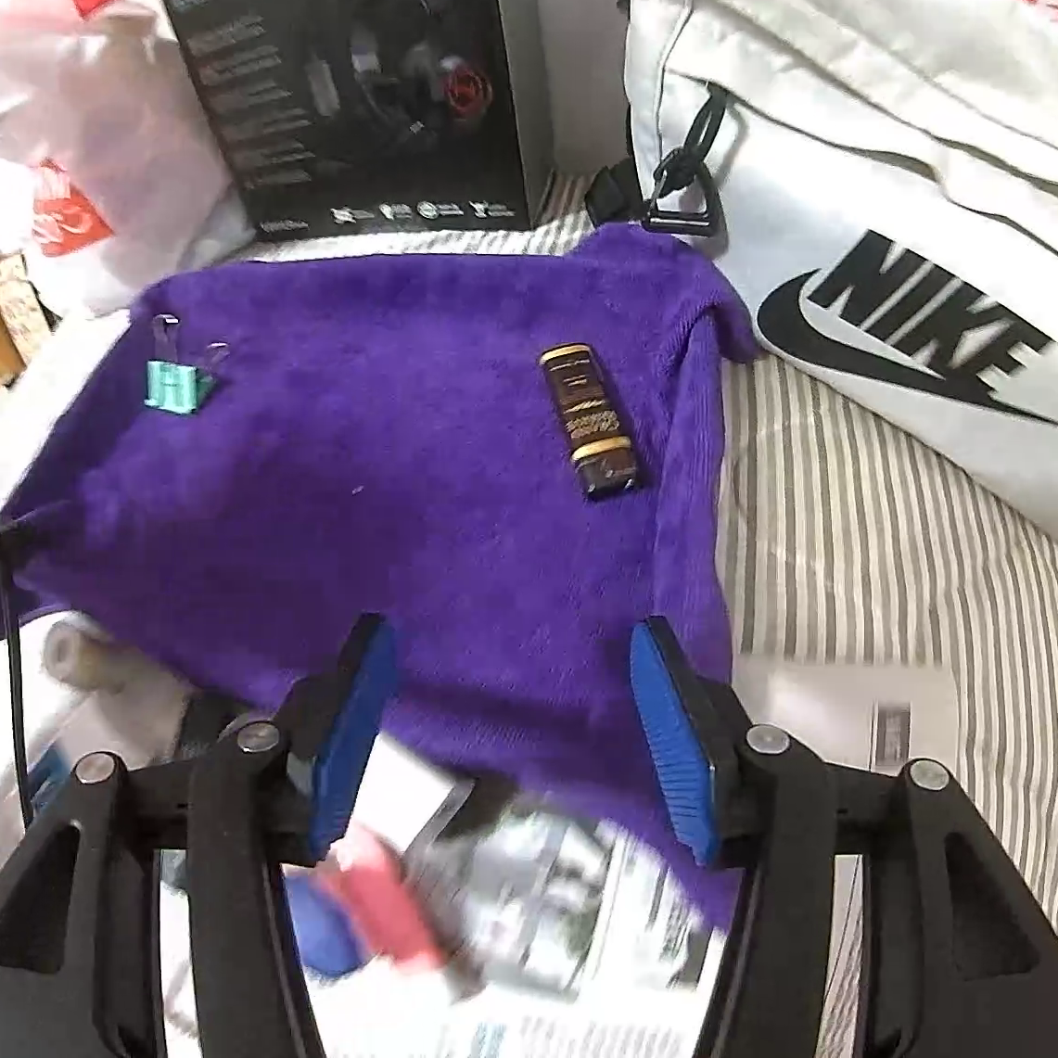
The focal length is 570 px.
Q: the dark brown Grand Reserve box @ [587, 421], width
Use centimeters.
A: 2.4 cm.
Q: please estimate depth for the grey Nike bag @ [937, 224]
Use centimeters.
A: 14.1 cm.
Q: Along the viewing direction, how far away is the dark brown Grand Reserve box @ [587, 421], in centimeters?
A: 22.1 cm.
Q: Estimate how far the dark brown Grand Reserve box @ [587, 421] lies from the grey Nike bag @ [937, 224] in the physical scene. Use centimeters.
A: 15.6 cm.
